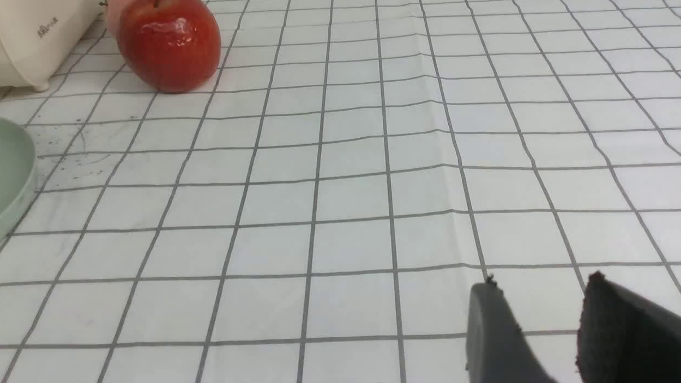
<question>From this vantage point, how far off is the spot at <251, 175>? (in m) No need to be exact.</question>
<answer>That's 0.33 m.</answer>
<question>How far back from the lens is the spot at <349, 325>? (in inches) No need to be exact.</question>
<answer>About 9 in.</answer>
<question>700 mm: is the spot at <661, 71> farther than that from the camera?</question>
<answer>no</answer>
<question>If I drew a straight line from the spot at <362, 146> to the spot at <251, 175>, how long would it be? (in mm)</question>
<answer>It comes to 76 mm.</answer>
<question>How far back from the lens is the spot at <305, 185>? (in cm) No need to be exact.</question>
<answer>Depth: 31 cm.</answer>
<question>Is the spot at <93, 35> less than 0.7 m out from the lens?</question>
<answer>yes</answer>
